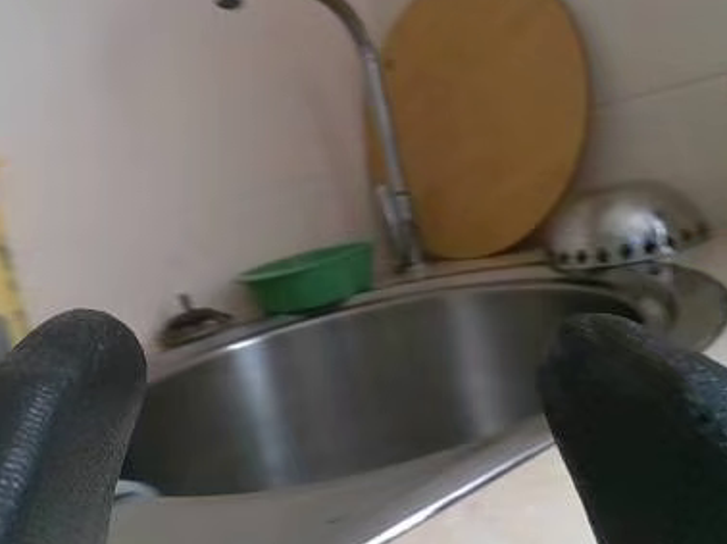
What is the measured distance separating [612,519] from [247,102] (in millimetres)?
759

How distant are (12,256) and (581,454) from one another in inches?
25.71

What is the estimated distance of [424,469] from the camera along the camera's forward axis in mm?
296

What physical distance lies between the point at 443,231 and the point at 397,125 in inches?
5.07

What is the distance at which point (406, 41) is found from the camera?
32.45 inches

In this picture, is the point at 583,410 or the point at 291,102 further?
the point at 291,102

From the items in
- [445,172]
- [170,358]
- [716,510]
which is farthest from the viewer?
[445,172]

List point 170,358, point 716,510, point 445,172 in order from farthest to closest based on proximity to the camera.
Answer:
point 445,172 > point 170,358 > point 716,510

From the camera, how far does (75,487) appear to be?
0.243 ft

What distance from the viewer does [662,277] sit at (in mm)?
522

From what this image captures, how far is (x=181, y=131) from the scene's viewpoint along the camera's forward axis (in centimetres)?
75.9

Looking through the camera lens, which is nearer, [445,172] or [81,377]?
[81,377]

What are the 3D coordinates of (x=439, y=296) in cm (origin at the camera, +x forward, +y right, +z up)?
(67.2, 6.3, -2.1)

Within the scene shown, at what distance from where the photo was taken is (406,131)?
2.700ft

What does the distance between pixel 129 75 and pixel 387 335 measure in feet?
1.145

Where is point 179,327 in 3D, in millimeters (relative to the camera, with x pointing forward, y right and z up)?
(709, -170, -52)

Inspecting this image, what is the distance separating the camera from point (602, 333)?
0.298 feet

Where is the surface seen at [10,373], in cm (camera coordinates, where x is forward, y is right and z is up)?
(7.5, -3.5, -1.0)

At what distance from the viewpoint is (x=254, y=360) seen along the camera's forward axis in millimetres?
669

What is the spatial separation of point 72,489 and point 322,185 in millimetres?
780

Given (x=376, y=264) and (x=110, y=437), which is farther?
(x=376, y=264)

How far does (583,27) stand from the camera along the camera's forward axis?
68.6 cm

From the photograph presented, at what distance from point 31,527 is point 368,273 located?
68.6 centimetres
